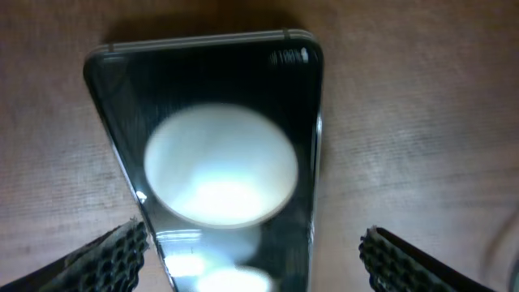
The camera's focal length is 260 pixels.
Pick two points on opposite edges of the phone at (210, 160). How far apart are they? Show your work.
True span ≈ 7.1 cm
Edge pixels: (119, 161), (318, 160)
Span in the image = √((318 - 119)² + (161 - 160)²) = 199 px
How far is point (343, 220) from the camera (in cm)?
12.5
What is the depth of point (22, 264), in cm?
13.2
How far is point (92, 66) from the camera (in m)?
0.076
